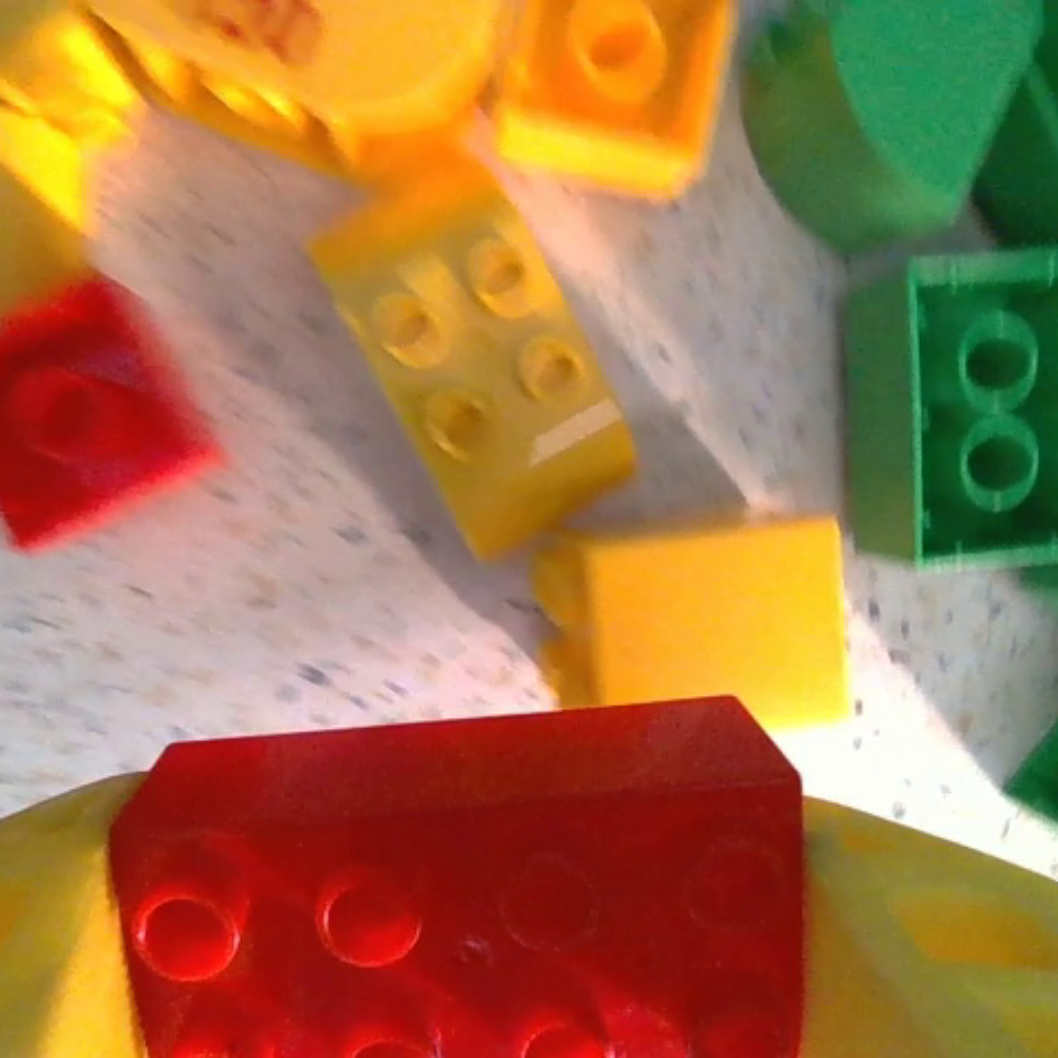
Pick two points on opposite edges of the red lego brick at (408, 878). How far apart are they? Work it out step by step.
Physical size: about 5.8 cm
Opposite edges: (113, 878), (803, 878)
Size in the image = 803 - 113 = 690 px
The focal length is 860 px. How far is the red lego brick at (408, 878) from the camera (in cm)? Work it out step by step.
Distance from the camera = focal length * physical size / size in the image = 860 * 5.8 / 690 = 7.2 cm
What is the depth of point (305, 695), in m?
0.155
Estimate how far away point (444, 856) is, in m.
0.067
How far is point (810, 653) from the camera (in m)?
0.127
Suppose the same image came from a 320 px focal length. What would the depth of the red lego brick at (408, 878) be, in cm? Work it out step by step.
Distance from the camera = focal length * physical size / size in the image = 320 * 5.8 / 690 = 2.7 cm
